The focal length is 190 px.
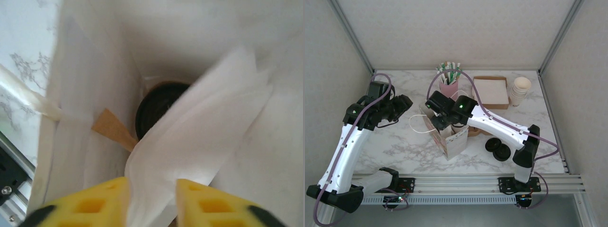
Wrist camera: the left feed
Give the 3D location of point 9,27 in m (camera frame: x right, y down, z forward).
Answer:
(-0.269, -0.166, 0.351)

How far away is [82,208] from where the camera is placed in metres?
0.07

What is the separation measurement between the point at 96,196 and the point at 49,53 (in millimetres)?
351

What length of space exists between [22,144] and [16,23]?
0.23 metres

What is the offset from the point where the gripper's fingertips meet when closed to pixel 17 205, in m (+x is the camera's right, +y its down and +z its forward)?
(-0.234, 0.123, 0.231)

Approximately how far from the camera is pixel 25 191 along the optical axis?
326 mm

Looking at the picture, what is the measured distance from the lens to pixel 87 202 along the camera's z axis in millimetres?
71

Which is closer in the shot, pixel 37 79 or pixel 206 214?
pixel 206 214

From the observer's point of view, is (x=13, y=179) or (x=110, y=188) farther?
(x=13, y=179)

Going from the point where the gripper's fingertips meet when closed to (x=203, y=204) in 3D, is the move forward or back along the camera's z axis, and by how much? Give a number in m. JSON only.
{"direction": "back", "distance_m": 0.023}

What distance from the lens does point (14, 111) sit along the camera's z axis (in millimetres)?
338

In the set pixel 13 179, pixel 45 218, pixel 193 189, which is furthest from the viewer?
pixel 13 179

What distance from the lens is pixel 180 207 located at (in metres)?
0.08

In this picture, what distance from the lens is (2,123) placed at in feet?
1.10

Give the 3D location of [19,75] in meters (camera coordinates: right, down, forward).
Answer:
(-0.244, -0.073, 0.343)

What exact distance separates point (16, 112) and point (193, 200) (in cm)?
37.7

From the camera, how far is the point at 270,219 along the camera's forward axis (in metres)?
0.06

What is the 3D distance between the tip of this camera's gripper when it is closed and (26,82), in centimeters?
35.1

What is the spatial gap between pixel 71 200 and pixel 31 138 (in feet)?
1.06

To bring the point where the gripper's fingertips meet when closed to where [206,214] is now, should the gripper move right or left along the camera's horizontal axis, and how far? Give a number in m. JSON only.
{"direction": "right", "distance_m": 0.017}

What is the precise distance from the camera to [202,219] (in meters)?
0.06

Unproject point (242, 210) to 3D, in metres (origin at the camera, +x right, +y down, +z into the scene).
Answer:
(0.030, 0.031, 0.061)

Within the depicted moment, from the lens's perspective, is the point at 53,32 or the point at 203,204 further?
the point at 53,32

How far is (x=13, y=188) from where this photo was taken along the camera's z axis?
32.2cm

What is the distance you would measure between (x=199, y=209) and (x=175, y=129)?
49 mm

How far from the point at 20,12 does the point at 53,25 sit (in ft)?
0.23

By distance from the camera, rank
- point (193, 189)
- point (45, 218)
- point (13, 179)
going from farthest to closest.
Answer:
point (13, 179)
point (193, 189)
point (45, 218)
